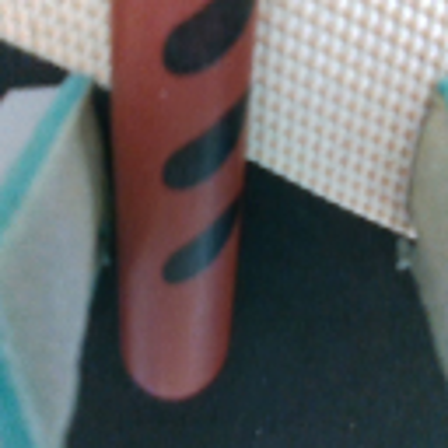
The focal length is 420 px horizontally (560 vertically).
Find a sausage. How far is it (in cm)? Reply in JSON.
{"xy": [183, 194], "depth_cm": 5.2}
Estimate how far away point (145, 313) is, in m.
0.06
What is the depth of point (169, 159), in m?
0.05
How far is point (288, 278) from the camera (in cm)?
6.9
